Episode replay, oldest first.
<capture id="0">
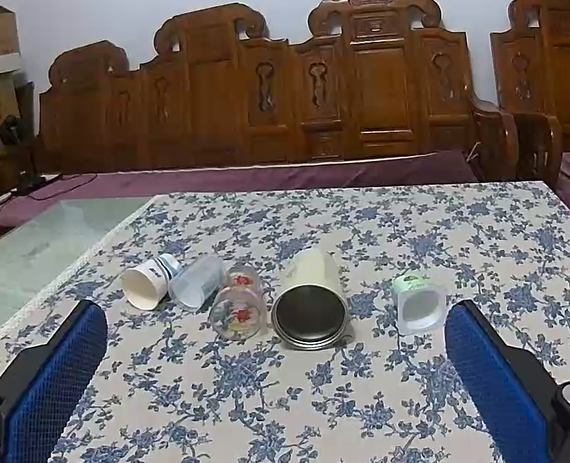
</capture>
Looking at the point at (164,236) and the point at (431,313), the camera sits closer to the point at (431,313).
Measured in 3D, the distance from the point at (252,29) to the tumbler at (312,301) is 141 cm.
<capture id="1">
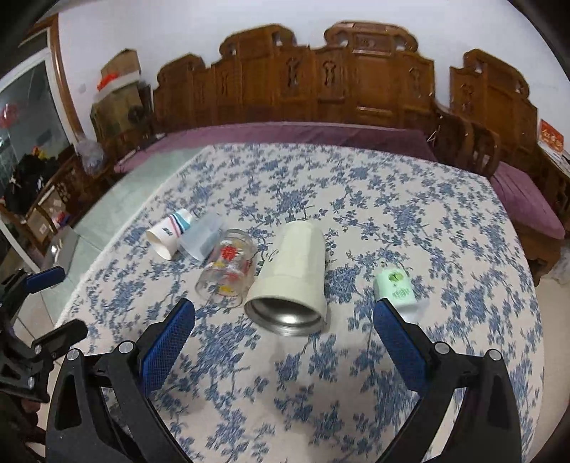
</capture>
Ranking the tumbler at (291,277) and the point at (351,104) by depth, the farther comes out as the point at (351,104).
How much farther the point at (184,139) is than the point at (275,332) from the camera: 102 cm.
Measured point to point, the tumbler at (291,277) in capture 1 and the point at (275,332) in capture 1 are 9 cm apart.
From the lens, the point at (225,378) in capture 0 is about 47 cm away.
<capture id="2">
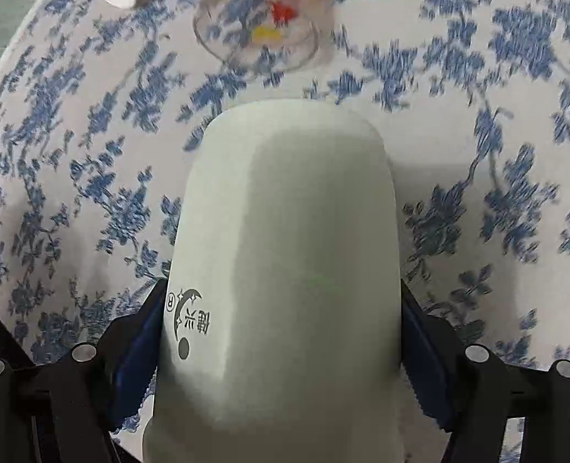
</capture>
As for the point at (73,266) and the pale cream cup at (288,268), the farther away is the point at (73,266).
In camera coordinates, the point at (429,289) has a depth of 15 cm.
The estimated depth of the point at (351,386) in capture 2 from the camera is 8 cm.
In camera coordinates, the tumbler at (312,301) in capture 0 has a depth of 49 cm.
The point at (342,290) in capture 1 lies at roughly 29 cm from the camera.
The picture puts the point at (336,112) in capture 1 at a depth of 107 cm.
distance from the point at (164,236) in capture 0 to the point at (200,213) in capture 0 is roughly 13 cm
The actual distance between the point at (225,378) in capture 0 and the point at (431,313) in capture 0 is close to 26 cm.
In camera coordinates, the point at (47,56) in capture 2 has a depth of 25 cm.
